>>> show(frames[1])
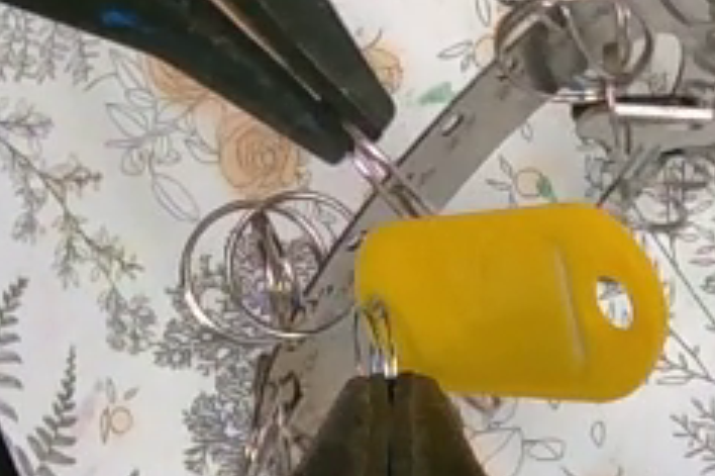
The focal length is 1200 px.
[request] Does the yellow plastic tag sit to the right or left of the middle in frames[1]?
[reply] Right.
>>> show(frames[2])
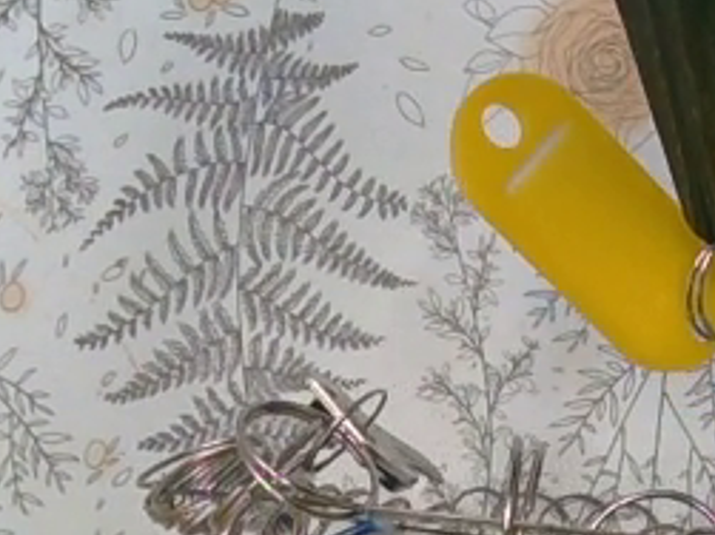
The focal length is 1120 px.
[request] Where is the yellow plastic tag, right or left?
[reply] Right.
